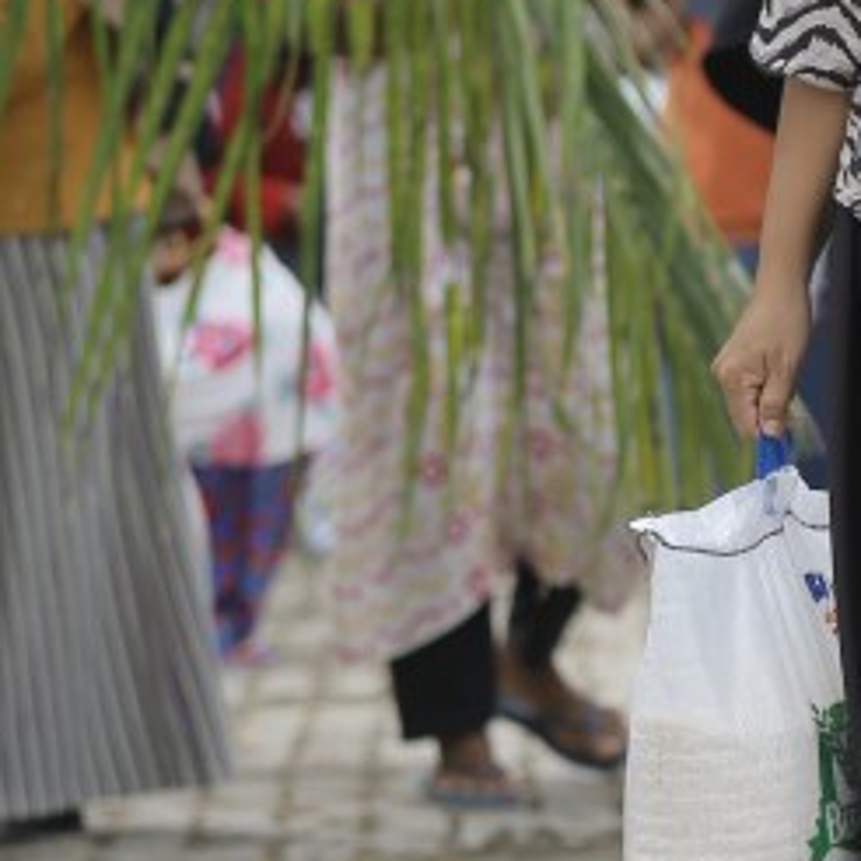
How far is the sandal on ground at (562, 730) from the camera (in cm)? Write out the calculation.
Edge pixels: (499, 714), (625, 746)
Actual size ~ 22.4 cm
Size in pixels = sqrt((625 - 499)**2 + (746 - 714)**2) = 130 px
Focal length ~ 10650 px
Depth = focal length * actual size / size in pixels = 10650 * 22.4 / 130 = 1835.1 cm
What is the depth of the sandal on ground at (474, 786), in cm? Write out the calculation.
Edge pixels: (425, 788), (533, 789)
Actual size ~ 18.2 cm
Size in pixels = sqrt((533 - 425)**2 + (789 - 788)**2) = 108 px
Depth = focal length * actual size / size in pixels = 10650 * 18.2 / 108 = 1794.7 cm
